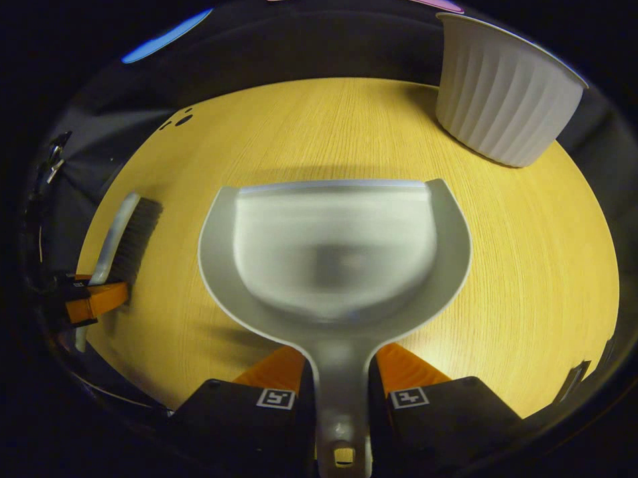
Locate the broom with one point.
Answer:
(127, 235)

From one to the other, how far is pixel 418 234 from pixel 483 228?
0.095 m

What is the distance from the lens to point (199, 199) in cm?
25.0

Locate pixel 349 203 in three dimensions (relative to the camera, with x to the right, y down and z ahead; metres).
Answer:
(0.026, -0.035, 0.180)

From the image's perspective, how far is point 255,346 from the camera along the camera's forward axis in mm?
167

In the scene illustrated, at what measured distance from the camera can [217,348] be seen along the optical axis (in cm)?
17.0

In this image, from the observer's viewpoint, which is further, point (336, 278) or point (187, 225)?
point (187, 225)

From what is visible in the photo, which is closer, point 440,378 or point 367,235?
point 440,378

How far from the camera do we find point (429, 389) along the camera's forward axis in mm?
58

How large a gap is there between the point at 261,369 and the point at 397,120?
36.4 cm

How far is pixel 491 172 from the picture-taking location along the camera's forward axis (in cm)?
20.8

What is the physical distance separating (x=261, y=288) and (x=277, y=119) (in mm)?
301

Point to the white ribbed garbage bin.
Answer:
(502,91)

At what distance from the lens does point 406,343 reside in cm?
15.0

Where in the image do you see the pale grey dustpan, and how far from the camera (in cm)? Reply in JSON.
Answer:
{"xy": [334, 252], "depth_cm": 17.3}

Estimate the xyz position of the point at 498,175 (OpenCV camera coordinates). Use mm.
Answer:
(242, -104, 205)

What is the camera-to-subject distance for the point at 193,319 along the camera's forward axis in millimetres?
185

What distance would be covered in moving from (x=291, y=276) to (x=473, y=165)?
275mm

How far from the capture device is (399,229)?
0.169 meters

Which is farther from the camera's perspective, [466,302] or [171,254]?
[171,254]
